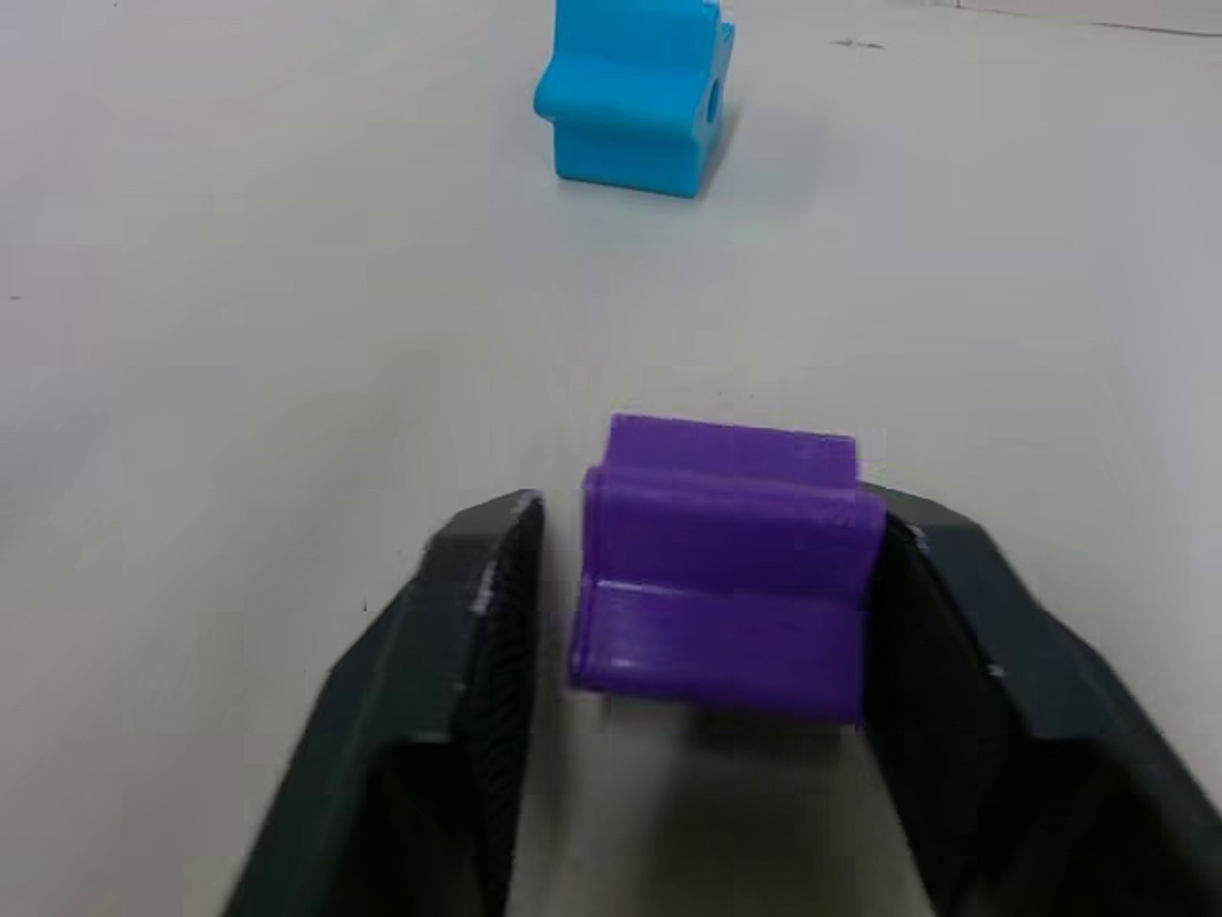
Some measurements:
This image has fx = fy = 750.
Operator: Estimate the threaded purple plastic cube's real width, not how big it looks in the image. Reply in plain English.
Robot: Approximately 31 mm.
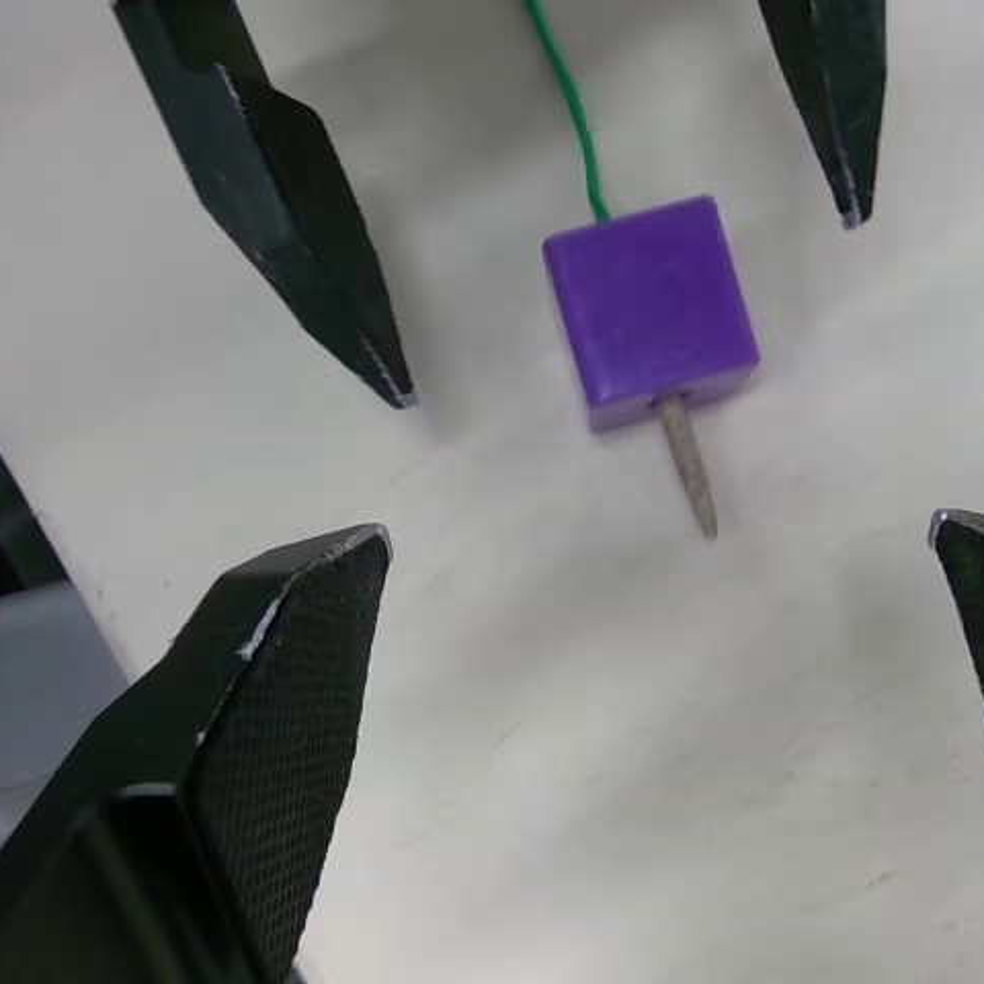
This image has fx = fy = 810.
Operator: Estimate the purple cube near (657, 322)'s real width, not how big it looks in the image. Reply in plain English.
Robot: Approximately 28 mm.
